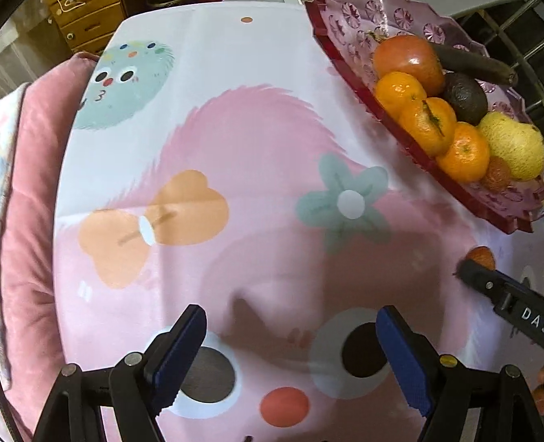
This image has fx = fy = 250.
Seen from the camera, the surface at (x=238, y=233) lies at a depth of 15.5 cm.
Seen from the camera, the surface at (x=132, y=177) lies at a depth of 15.5 cm.
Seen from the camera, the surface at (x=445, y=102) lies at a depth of 15.3 cm.
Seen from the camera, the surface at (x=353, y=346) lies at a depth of 14.7 cm.
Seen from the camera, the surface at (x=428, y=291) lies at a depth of 16.1 cm.
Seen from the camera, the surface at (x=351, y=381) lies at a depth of 14.1 cm.
